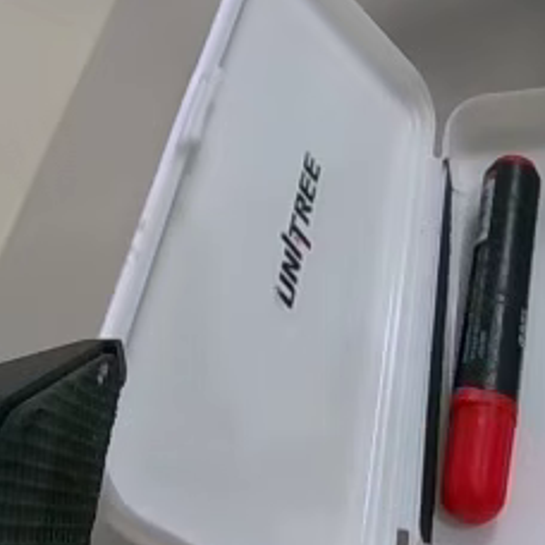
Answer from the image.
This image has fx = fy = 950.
**Question:** Ignore everything else; how wide is the red marker? In cm, please.
**Answer:** 1.6cm

**Question:** Range to the red marker? In cm, please.
**Answer:** 25.5cm

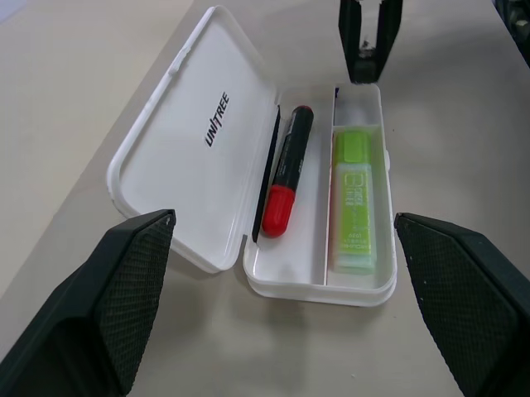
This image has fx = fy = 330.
**Question:** Range to the red marker at pixel (x=286, y=177)? In cm, please.
**Answer:** 22.6cm

